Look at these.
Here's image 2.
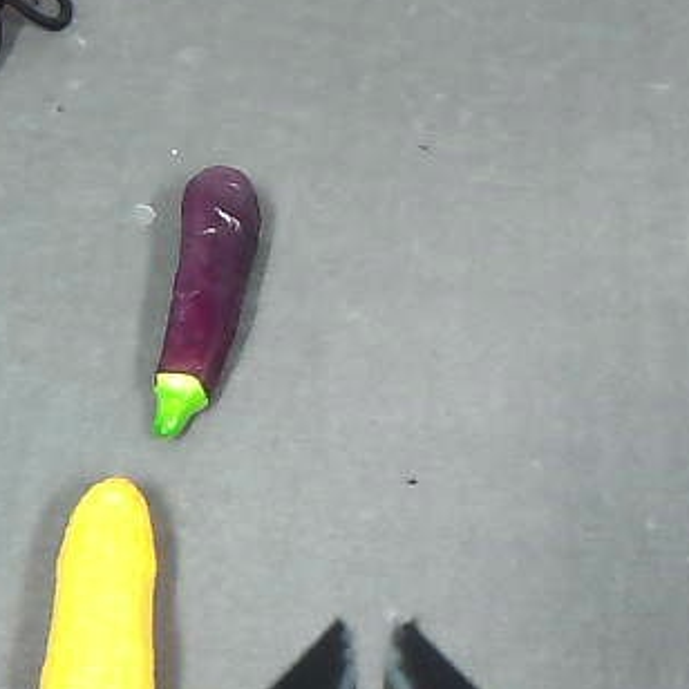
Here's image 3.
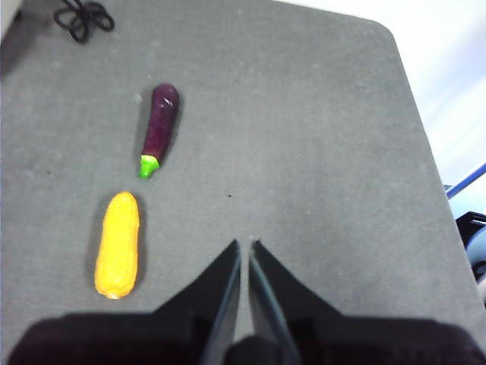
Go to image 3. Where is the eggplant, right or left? left
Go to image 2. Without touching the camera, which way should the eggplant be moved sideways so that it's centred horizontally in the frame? right
